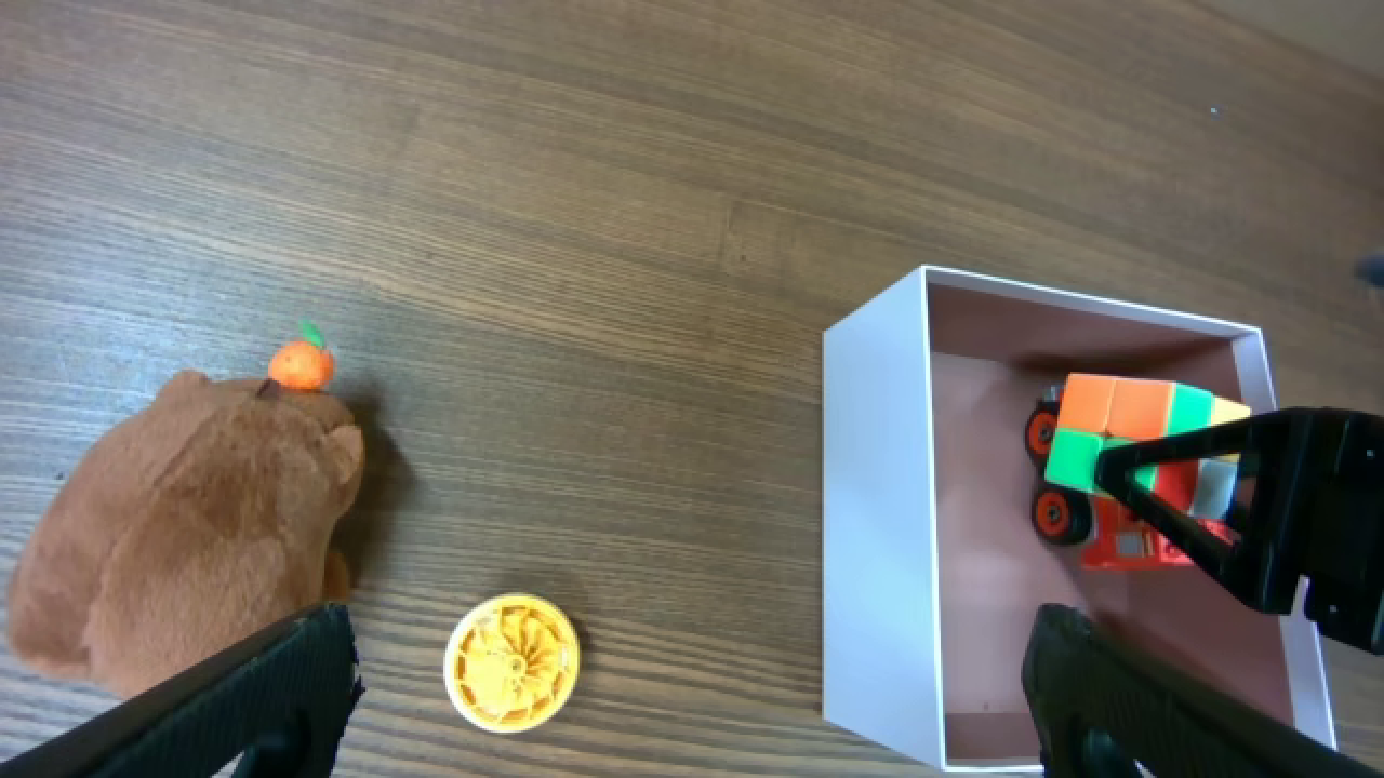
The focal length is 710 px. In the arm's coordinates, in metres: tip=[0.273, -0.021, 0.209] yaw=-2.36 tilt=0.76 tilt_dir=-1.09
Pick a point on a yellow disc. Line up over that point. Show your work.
Yellow disc: pixel (511, 662)
Spot straight below the gripper: (552, 599)
Gap right in the picture ≈ -0.017 m
Gap up in the picture ≈ -0.023 m
Picture right, in the arm's axes = (cos(yaw), sin(yaw)) = (cos(-2.36), sin(-2.36)) = (-0.710, -0.704)
Picture up, in the arm's axes = (-sin(yaw), cos(yaw)) = (0.704, -0.710)
Move = gap right * picture right + gap up * picture up = -0.017 * (-0.710, -0.704) + (-0.023) * (0.704, -0.710) = (-0.004, 0.028) m
Target = tip + move = (0.273, -0.021) + (-0.004, 0.028) = (0.269, 0.007) m
Length of the move = sqrt((-0.004)^2 + 0.028^2) = 0.028 m
Lined up already (within 0.02 m)? 0.028 >= 0.02, so no
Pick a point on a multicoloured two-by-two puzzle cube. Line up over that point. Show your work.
Multicoloured two-by-two puzzle cube: pixel (1116, 411)
Spot straight below the gripper: (552, 599)
Gap right in the picture ≈ 0.238 m
Gap up in the picture ≈ 0.082 m
Picture right, in the arm's axes = (cos(yaw), sin(yaw)) = (cos(-2.36), sin(-2.36)) = (-0.710, -0.704)
Picture up, in the arm's axes = (-sin(yaw), cos(yaw)) = (0.704, -0.710)
Move = gap right * picture right + gap up * picture up = 0.238 * (-0.710, -0.704) + 0.082 * (0.704, -0.710) = (-0.111, -0.226) m
Target = tip + move = (0.273, -0.021) + (-0.111, -0.226) = (0.162, -0.247) m
Length of the move = sqrt((-0.111)^2 + (-0.226)^2) = 0.252 m
Lined up already (within 0.02 m)? 0.252 >= 0.02, so no
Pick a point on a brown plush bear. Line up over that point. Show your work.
Brown plush bear: pixel (176, 558)
Spot straight below the gripper: (552, 599)
Gap right in the picture ≈ -0.115 m
Gap up in the picture ≈ 0.012 m
Picture right, in the arm's axes = (cos(yaw), sin(yaw)) = (cos(-2.36), sin(-2.36)) = (-0.710, -0.704)
Picture up, in the arm's axes = (-sin(yaw), cos(yaw)) = (0.704, -0.710)
Move = gap right * picture right + gap up * picture up = -0.115 * (-0.710, -0.704) + 0.012 * (0.704, -0.710) = (0.090, 0.072) m
Target = tip + move = (0.273, -0.021) + (0.090, 0.072) = (0.363, 0.051) m
Length of the move = sqrt(0.090^2 + 0.072^2) = 0.115 m
Lined up already (within 0.02 m)? 0.115 >= 0.02, so no
